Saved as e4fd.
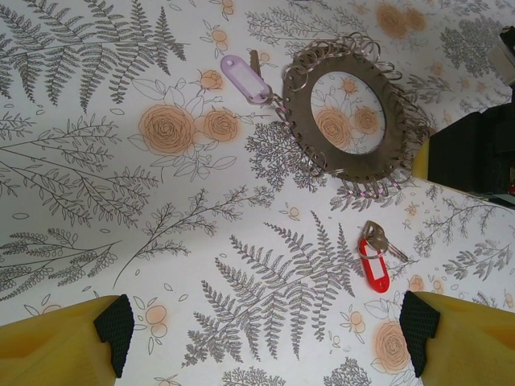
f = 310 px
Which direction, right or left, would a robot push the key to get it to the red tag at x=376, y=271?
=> right
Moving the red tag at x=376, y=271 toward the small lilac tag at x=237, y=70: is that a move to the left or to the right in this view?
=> left
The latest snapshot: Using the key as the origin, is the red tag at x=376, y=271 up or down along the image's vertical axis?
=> down
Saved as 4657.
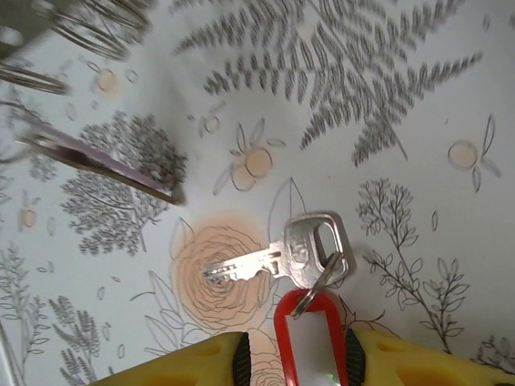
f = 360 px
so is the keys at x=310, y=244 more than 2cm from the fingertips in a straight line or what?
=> yep
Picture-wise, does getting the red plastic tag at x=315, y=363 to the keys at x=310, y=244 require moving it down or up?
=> up
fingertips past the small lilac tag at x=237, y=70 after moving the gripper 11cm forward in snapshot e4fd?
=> nope
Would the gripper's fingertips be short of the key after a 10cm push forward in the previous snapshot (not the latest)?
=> yep
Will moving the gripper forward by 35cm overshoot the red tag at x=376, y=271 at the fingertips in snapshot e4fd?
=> yep
